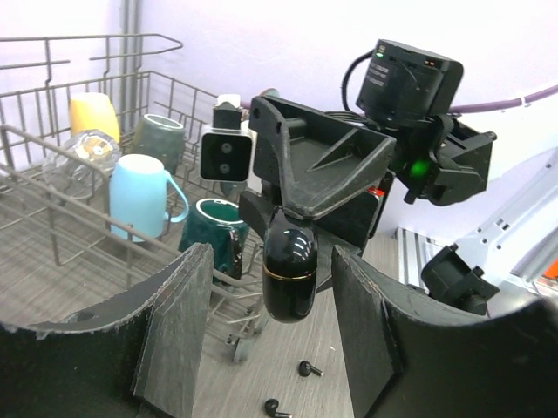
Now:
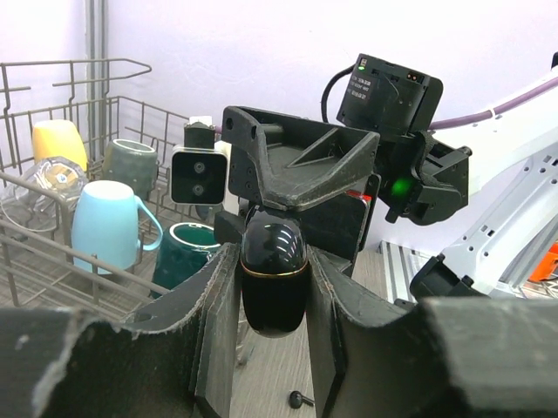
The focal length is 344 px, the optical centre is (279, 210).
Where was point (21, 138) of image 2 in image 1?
[59, 109]
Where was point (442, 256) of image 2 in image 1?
[455, 246]
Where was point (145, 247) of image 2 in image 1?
[172, 219]
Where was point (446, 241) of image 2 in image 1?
[460, 232]
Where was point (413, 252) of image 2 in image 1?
[429, 240]
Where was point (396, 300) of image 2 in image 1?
[407, 285]
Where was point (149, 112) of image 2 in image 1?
[178, 88]
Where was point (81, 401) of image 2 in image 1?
on the gripper
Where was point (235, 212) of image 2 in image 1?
[258, 191]
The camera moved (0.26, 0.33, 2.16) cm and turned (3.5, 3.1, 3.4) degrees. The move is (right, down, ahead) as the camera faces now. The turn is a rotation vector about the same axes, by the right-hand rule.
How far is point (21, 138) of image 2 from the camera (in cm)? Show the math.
Same point in image 1: (59, 109)
Lens distortion: small
Corrected for the turn = (59, 109) rotated by (-3.5, -3.1, -3.4) degrees = (30, 142)
Shift in x = 30 − 21 = 9 px, too small to triangulate
Depth ≈ 57.8 cm
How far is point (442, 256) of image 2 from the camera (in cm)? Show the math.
Same point in image 1: (455, 246)
Lens distortion: small
Corrected for the turn = (455, 246) rotated by (-3.5, -3.1, -3.4) degrees = (436, 256)
Shift in x = 436 − 442 = -6 px, too small to triangulate
Depth ≈ 45.6 cm
